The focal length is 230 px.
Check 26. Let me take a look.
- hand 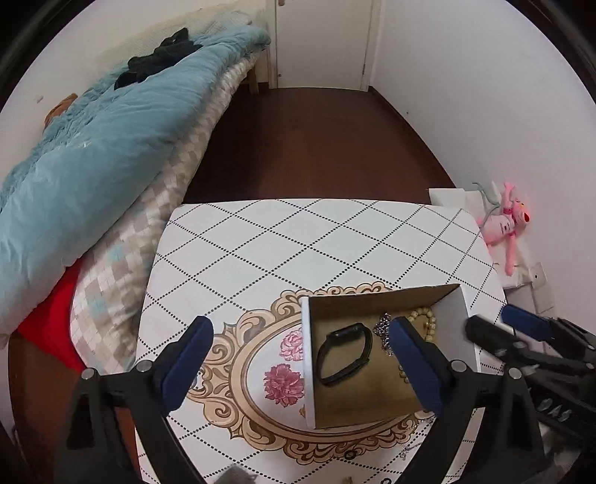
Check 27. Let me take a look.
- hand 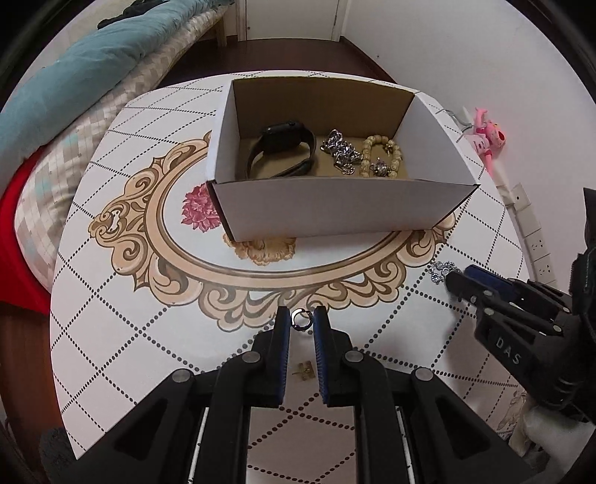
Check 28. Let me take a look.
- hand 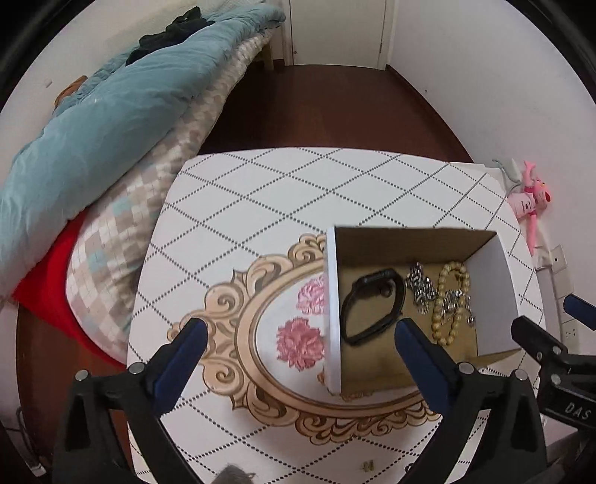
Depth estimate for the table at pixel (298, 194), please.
around 10.6 inches
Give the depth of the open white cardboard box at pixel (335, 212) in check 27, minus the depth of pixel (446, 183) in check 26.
-33.4 inches
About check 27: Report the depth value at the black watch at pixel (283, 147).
around 7.4 inches
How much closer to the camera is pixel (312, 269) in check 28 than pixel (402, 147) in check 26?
39.0 inches
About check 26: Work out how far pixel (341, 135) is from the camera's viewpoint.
around 48.7 inches
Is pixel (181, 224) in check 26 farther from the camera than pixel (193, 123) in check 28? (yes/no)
no
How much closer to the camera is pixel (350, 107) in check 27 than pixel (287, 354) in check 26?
2.2 inches
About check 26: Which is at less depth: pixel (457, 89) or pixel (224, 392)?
pixel (224, 392)
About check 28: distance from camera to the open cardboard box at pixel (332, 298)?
around 5.6 inches
